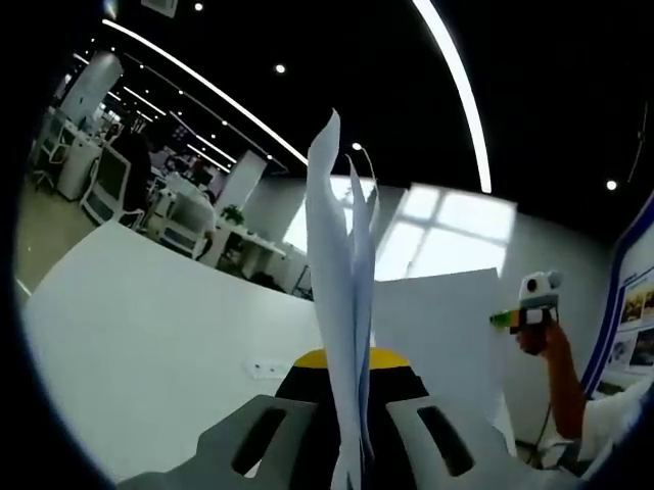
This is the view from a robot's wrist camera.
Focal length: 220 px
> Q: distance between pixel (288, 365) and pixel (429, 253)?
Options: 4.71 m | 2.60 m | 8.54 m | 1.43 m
2.60 m
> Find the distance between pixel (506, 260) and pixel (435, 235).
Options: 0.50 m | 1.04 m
1.04 m
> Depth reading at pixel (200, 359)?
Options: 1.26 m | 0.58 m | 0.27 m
0.27 m
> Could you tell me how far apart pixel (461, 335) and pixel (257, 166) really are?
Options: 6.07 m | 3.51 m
6.07 m
